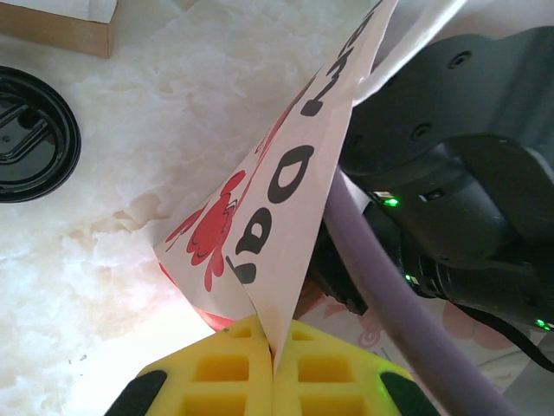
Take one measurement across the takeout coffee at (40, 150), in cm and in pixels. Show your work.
Actual size ≈ 8.1 cm
Edge pixels: (40, 80), (40, 197)
Apparent size = 197 − 80 = 117 px
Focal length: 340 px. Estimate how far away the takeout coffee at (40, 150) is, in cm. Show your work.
Distance from the camera = focal length × actual size ÷ apparent size = 340 × 8.1 ÷ 117 = 23.5 cm
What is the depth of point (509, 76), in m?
0.083
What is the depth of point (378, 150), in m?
0.108
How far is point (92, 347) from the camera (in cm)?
28.1
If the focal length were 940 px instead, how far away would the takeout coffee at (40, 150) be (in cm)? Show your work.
Distance from the camera = focal length × actual size ÷ apparent size = 940 × 8.1 ÷ 117 = 65.1 cm
